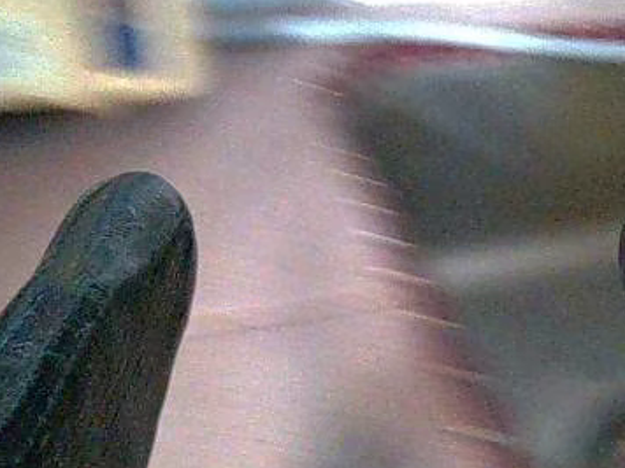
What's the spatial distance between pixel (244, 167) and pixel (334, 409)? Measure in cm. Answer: 11.6 centimeters
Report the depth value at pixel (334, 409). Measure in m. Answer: 0.174 meters
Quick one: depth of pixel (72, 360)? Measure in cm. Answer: 6.7 centimeters
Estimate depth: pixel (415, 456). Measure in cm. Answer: 16.2 centimeters
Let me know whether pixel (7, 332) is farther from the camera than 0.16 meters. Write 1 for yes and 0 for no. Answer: 0
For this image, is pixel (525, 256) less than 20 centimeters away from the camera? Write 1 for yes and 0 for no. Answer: 0
